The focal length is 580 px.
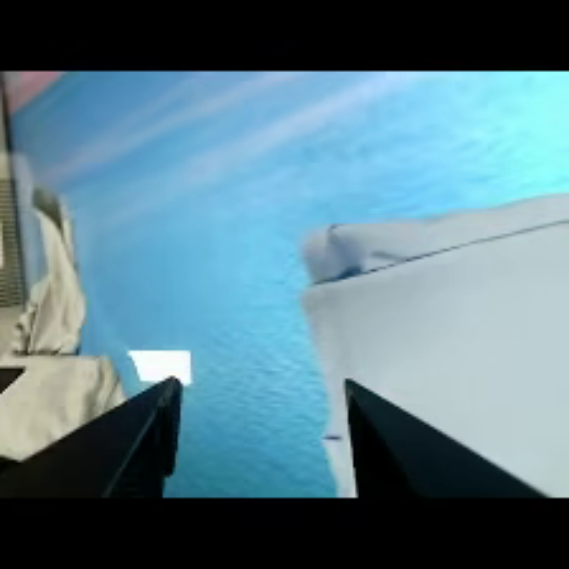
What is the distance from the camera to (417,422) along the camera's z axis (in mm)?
132

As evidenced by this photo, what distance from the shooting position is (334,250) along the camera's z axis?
432 millimetres

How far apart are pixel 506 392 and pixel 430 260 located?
3.66 inches

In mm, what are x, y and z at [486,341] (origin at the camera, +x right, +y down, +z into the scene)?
(144, 15, 350)

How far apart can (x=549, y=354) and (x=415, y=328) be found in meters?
0.082

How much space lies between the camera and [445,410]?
0.370 metres

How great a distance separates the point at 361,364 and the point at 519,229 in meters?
0.139

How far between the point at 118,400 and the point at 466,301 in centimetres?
43.0

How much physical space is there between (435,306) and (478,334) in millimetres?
32

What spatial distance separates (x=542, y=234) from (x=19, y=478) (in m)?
0.310

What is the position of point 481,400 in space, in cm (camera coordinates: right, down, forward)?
(14.2, 5.1, 35.4)

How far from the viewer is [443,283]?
0.367m

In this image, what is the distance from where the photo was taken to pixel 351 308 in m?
0.420

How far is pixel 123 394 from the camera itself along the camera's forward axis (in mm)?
663

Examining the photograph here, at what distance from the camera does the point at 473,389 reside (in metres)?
0.357

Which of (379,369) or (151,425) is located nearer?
(151,425)

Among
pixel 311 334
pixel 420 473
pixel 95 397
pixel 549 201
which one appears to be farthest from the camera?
pixel 95 397

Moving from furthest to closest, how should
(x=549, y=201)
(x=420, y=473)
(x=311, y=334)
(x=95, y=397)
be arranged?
(x=95, y=397) > (x=311, y=334) > (x=549, y=201) > (x=420, y=473)

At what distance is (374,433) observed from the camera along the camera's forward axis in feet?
0.436

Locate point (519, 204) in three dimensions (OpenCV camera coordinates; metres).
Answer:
(0.155, -0.064, 0.333)

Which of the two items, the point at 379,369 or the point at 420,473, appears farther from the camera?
the point at 379,369

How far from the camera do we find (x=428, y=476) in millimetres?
107

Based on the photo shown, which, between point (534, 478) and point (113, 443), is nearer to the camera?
point (113, 443)
